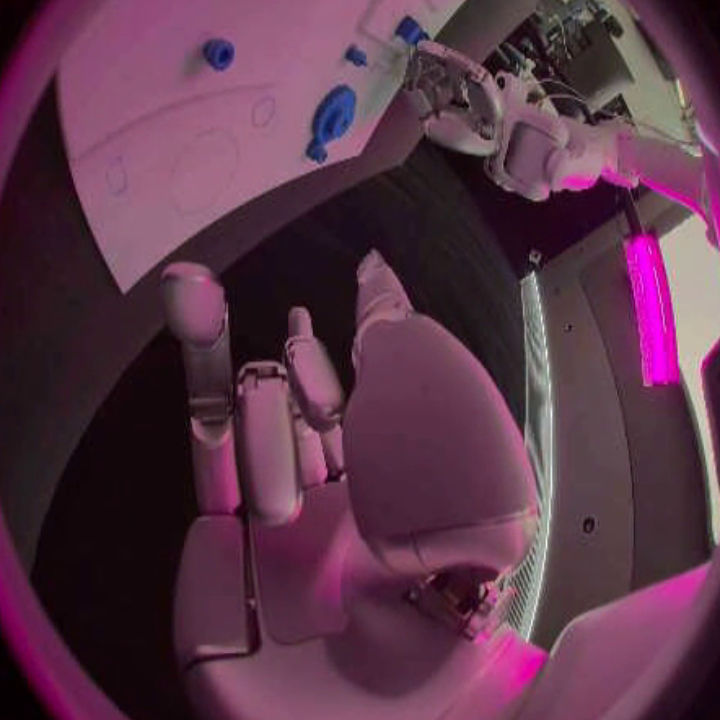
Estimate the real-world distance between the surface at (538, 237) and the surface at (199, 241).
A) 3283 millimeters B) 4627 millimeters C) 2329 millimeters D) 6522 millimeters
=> A)
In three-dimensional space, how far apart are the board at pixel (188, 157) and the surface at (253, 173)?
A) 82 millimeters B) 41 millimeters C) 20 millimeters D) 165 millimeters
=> A)
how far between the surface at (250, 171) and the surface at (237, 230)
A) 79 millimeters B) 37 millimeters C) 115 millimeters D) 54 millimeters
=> A)
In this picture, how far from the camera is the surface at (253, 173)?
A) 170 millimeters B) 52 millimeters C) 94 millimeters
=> A)
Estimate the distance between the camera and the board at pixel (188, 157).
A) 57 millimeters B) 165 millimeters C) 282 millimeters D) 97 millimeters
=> D)
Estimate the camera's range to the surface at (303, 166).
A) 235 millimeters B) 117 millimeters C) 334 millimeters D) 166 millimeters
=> A)
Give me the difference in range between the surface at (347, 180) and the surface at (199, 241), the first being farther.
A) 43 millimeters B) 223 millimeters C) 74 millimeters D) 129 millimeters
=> B)
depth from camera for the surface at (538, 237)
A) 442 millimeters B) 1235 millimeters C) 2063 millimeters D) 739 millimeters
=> C)
